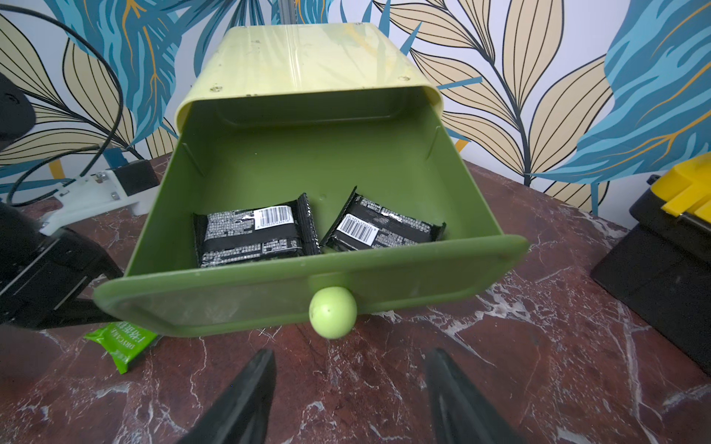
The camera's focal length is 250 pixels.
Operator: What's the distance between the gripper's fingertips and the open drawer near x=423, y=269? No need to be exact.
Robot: about 51 millimeters
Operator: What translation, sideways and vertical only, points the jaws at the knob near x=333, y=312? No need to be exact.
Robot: left 8 millimeters and up 1 millimeter
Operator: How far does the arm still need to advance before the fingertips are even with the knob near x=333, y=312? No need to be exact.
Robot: about 22 millimeters
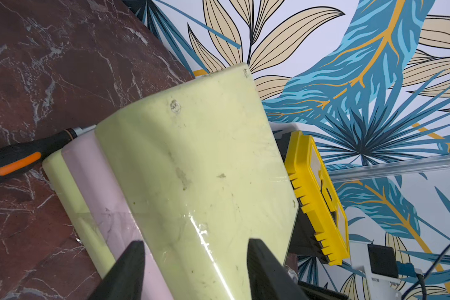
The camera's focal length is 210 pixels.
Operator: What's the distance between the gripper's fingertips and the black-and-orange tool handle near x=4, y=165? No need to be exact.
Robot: about 239 millimeters
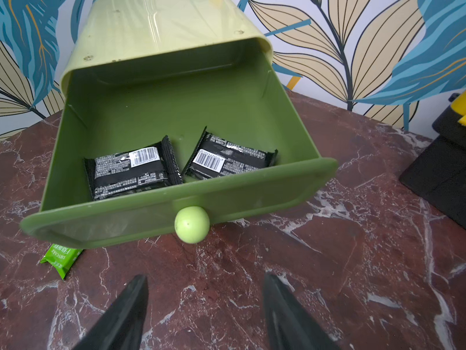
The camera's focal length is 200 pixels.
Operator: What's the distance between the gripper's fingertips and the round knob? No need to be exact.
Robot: about 36 millimeters
